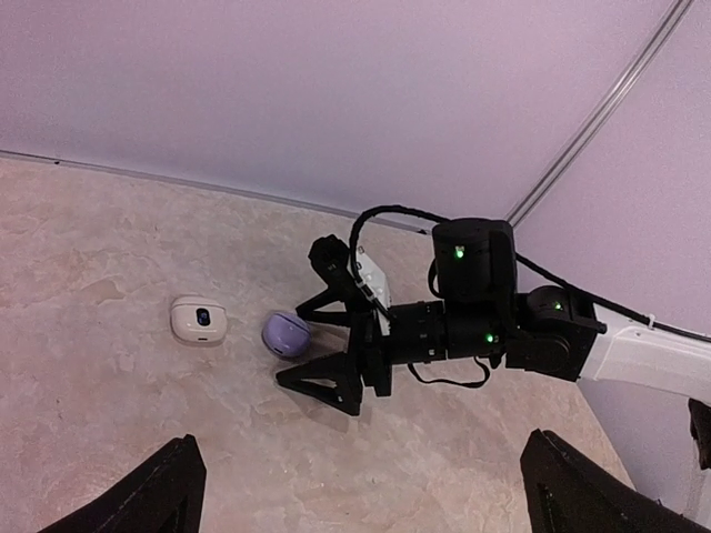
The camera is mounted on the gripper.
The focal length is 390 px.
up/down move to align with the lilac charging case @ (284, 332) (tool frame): Down 14 centimetres.
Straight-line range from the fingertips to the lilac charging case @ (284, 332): 29 centimetres.
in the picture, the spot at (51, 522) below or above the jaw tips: Below.
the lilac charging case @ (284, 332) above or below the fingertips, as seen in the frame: Above.
